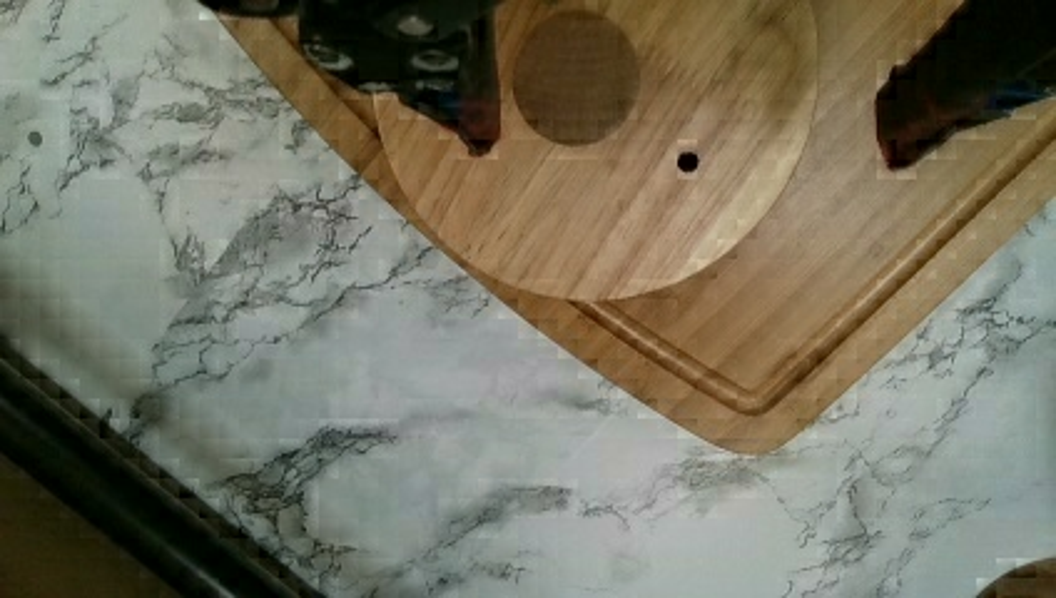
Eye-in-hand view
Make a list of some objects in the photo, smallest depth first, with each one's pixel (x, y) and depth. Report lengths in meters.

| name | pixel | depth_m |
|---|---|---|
| round wooden board | [641, 143] | 0.243 |
| wooden cutting board | [745, 352] | 0.284 |

